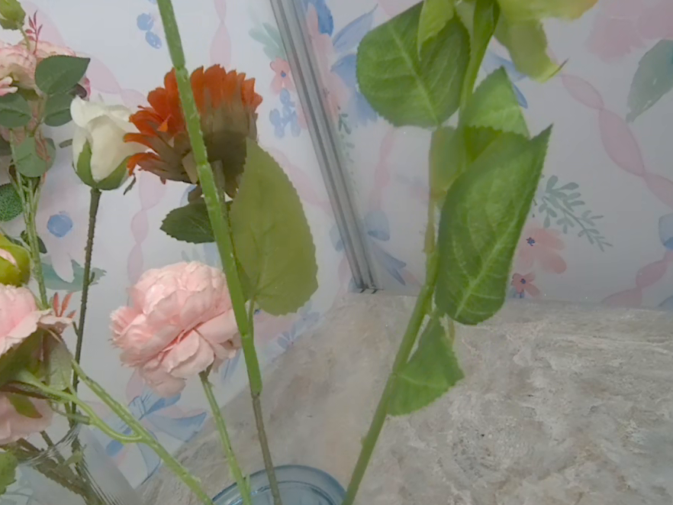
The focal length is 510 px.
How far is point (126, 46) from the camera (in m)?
0.688
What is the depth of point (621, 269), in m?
0.730
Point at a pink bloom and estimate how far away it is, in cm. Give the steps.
Location: (174, 332)
Edges: (115, 344), (233, 313)
Size in the image = sqrt((233 - 115)^2 + (344 - 313)^2) = 122 px
True size ≈ 6.3 cm
Distance = focal length * true size / size in the image = 510 * 6.3 / 122 = 26.3 cm
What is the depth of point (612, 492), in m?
0.463
